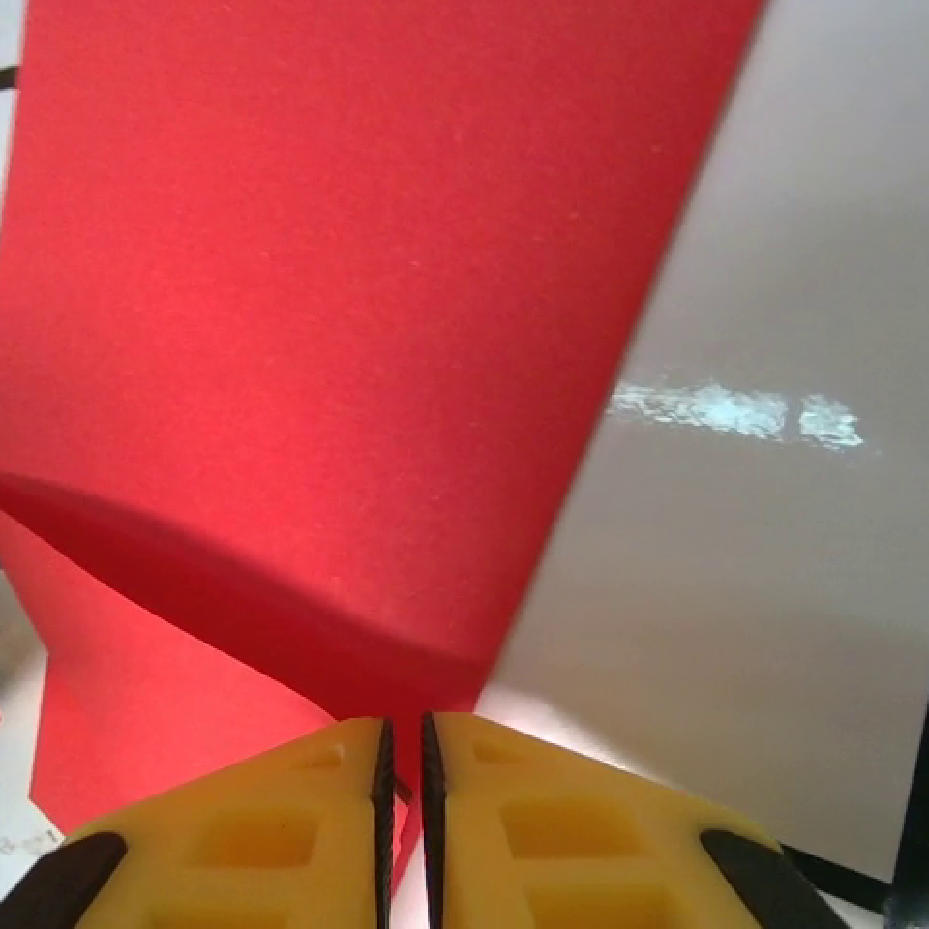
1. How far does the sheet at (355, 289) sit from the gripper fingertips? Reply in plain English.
Around 6.2 centimeters, I'd say.
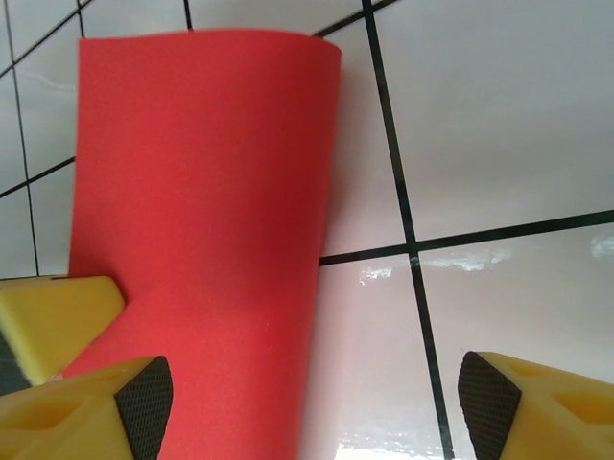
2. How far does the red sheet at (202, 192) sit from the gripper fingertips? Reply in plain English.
Around 7.9 centimeters, I'd say.
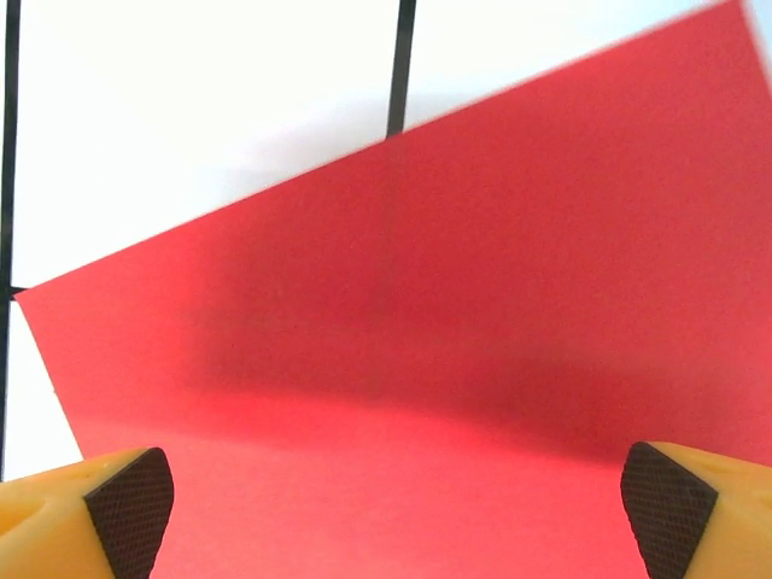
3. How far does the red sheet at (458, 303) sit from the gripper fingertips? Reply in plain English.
Around 4.1 centimeters, I'd say.
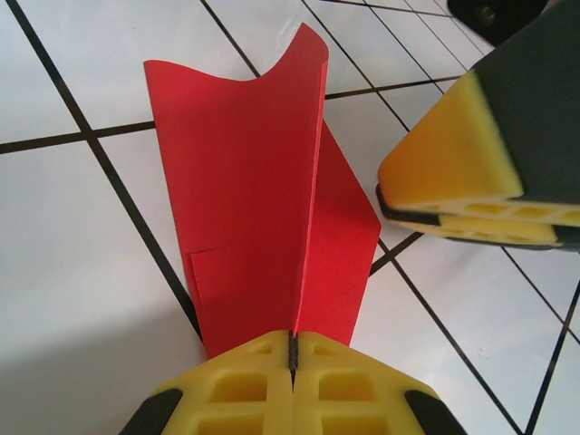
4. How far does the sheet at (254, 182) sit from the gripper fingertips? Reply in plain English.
Around 7.9 centimeters, I'd say.
